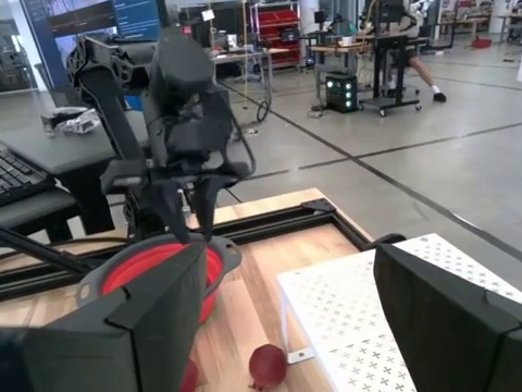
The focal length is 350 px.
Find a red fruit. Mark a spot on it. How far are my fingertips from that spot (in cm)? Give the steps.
Where the fingertips would meet: pixel (291, 256), depth ≈ 10.9 cm
Red fruit: pixel (269, 358), depth ≈ 42.2 cm
Forward = object depth - fingertip depth = 42.2 - 10.9 = 31.3 cm
Right of the fingertips ≈ 0.3 cm
Down from the fingertips ≈ 17.7 cm
Total distance = √(forward² + right² + down²) = √(31.3² + 0.3² + 17.7²) = 36.0 cm
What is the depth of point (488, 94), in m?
5.133
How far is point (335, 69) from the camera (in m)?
5.130
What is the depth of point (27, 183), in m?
0.870
